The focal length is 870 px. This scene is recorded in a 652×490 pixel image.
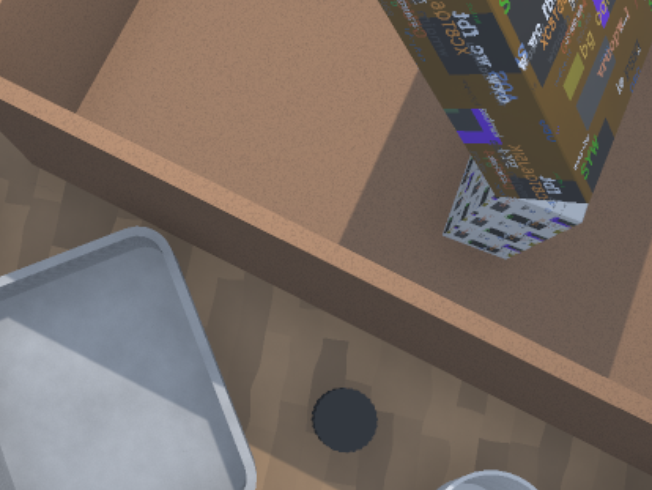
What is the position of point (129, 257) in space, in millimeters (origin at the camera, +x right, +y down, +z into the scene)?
(-158, 10, 691)

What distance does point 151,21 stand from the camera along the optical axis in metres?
0.72

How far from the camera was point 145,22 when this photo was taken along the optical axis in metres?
0.72

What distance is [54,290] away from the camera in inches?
26.84

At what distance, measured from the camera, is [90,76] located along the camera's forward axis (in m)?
0.70

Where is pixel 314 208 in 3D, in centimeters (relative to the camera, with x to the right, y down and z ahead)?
(-1.0, -3.0, 71.1)

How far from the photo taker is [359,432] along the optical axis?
0.66m

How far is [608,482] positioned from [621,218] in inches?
8.33

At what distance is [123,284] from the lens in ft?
2.26

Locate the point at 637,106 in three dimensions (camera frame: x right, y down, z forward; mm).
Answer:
(259, -116, 749)

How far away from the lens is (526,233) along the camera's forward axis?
24.63 inches

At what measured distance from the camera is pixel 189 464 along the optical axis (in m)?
0.67

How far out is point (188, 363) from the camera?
0.68 m
